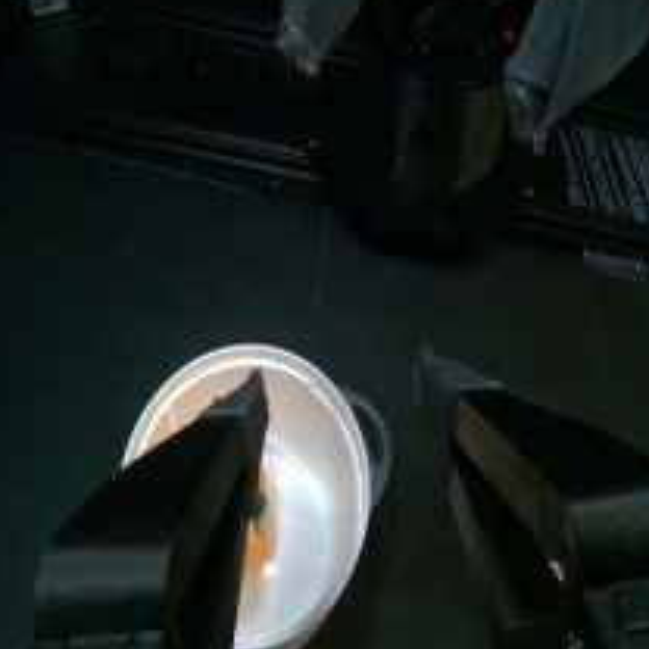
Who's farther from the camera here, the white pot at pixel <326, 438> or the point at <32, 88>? The point at <32, 88> is the more distant one.
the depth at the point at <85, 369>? Estimated at 335 mm.
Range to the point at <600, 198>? Its depth is about 487 mm.
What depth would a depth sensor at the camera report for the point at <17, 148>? Depth: 438 mm.
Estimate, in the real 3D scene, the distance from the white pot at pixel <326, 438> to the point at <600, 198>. Approximately 381 mm.
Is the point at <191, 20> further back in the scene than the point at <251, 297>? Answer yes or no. Yes
